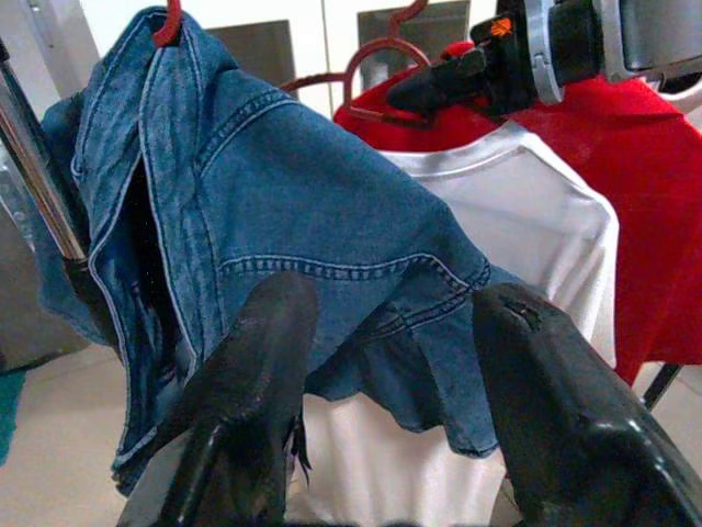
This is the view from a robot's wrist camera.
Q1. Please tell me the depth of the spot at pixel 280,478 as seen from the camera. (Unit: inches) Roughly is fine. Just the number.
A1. 3

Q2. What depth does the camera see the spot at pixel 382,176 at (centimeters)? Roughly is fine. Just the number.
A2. 26

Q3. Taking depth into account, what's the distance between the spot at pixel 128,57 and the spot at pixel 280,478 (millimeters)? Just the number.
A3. 252

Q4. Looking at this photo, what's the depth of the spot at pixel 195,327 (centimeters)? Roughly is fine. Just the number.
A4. 28

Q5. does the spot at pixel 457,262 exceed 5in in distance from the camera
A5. yep

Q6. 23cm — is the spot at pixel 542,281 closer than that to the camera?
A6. nope

